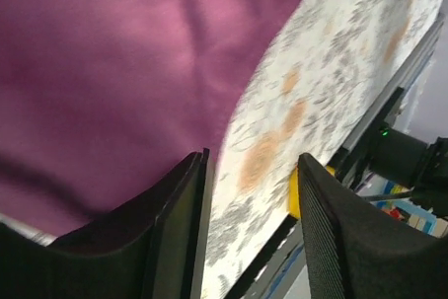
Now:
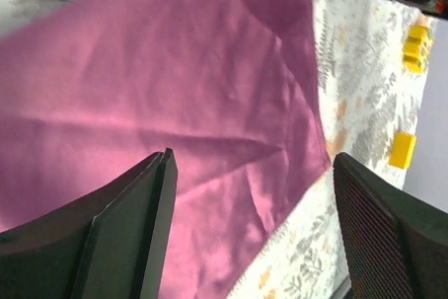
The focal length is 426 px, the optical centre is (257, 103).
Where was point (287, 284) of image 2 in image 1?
[318, 95]
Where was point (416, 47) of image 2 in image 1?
out of view
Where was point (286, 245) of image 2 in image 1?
[320, 35]
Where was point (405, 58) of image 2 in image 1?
out of view
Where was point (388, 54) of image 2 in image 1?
out of view
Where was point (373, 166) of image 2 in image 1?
out of view
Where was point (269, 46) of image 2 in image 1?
out of view
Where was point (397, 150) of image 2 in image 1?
out of view
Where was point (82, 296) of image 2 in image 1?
on the gripper
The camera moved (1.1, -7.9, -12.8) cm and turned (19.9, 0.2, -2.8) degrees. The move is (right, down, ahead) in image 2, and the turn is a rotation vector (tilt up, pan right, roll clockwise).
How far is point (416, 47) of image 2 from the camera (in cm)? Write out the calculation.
In image 1: out of view, so can't triangulate
Depth ≈ 54.5 cm
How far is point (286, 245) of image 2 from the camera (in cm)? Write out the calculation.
In image 1: (320, 35)
Lens distortion: small
Corrected for the turn = (320, 35) rotated by (-19.9, -0.2, 2.8) degrees = (318, 188)
Shift in y = 188 - 245 = -57 px
Pixels from centre = 188 - 103 = 85 px
Depth = (focal length * move down - pixels from centre * move ahead) / shift = (426 * (-7.9) - 85 * (-12.8)) / (-57) = (-3365.4 - (-1088)) / (-57) = -2277.4 / (-57) = 40.0 cm
